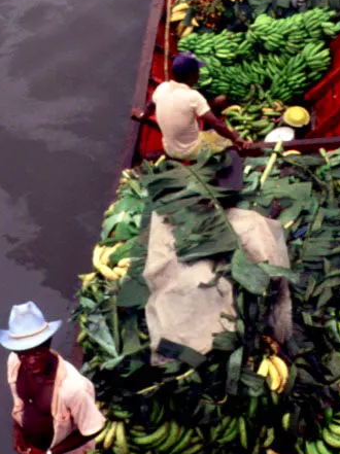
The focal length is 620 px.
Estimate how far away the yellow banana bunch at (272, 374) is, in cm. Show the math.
Opposite edges: (274, 354), (274, 392)
True size: about 28.4 cm
Size in the image = 392 - 354 = 38 px
Distance from the camera = focal length * true size / size in the image = 620 * 28.4 / 38 = 463.4 cm
